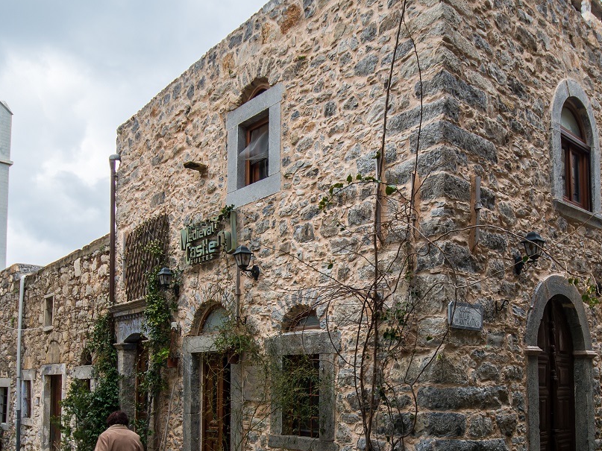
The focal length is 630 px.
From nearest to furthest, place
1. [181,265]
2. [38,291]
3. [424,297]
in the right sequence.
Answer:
[424,297] → [181,265] → [38,291]

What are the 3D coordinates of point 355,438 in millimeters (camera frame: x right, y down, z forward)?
(501, 1940, 5443)

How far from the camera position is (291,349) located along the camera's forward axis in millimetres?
6242

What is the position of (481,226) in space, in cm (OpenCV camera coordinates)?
(163, 2, 557)

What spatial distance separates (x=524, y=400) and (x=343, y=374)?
5.76 feet

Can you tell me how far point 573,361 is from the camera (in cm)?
696

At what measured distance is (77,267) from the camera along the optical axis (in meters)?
12.0

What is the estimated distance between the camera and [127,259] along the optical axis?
32.6ft

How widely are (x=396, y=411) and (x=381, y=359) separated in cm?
47

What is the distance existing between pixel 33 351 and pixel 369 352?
1039cm

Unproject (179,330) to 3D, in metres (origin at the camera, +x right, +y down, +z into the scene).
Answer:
(-1.58, 1.41, 8.26)

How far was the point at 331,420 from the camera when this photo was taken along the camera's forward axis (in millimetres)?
5692

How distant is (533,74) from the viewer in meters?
6.93

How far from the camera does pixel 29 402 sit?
13586 mm

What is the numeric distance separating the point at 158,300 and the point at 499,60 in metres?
5.19

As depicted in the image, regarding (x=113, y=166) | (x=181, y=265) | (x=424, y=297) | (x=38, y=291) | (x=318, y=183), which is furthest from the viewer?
(x=38, y=291)

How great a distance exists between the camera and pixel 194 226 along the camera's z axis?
8.28m

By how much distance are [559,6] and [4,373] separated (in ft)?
45.6

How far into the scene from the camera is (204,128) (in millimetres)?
8627

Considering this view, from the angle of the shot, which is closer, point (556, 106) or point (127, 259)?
point (556, 106)

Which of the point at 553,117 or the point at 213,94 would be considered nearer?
the point at 553,117

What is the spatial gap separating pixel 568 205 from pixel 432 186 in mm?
2454

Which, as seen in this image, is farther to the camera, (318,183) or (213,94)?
(213,94)
